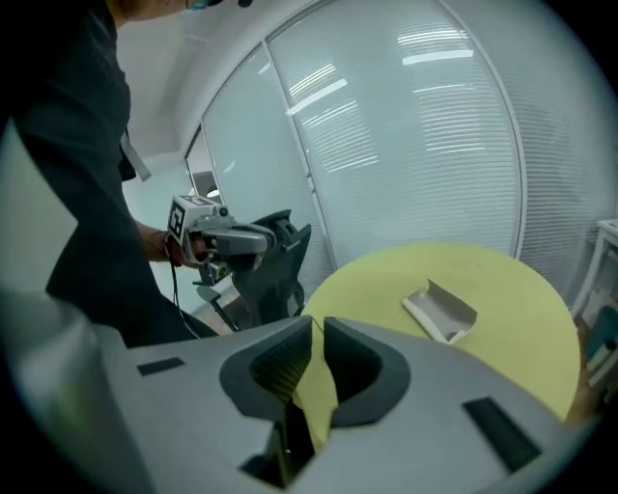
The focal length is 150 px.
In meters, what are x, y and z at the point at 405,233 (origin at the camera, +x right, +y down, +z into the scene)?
(0.483, -0.057, 0.675)

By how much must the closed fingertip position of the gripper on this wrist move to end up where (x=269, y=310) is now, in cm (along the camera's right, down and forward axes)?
(-22.0, 30.5, 63.4)

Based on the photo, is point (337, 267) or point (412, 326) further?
point (337, 267)

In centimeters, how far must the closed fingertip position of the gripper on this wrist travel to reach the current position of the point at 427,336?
32.1

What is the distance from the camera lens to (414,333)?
0.833ft

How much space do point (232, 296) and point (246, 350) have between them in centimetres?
253.9

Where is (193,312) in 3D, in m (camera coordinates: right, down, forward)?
(-1.838, 1.051, 1.785)

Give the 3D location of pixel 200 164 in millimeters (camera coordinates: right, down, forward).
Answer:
(-1630, -1183, 1669)

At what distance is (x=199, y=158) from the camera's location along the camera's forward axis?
1.60 metres

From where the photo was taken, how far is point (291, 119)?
699mm

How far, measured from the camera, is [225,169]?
1.19m

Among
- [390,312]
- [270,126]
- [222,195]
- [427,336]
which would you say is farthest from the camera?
[222,195]

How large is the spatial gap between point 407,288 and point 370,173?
1.811 feet

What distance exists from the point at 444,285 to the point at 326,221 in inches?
26.78

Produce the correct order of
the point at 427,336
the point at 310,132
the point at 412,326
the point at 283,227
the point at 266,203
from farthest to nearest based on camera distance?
the point at 266,203 → the point at 310,132 → the point at 283,227 → the point at 412,326 → the point at 427,336

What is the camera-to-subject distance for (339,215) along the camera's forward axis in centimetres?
82.7

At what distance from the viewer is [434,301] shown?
298 millimetres

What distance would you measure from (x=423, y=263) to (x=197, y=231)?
659 millimetres

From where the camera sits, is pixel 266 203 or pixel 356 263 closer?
pixel 356 263

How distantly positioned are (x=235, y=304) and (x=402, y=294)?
1069 mm

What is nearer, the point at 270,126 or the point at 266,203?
the point at 270,126

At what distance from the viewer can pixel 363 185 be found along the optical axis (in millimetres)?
689

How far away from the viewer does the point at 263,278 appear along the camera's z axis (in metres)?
0.64

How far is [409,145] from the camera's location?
498mm

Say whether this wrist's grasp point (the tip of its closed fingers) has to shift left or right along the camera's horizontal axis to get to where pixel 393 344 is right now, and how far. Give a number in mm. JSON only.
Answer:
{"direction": "right", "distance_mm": 48}

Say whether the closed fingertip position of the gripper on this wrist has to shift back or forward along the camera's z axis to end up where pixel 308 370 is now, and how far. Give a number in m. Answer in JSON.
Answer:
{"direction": "forward", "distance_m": 0.143}

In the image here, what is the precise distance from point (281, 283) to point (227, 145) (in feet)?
4.21
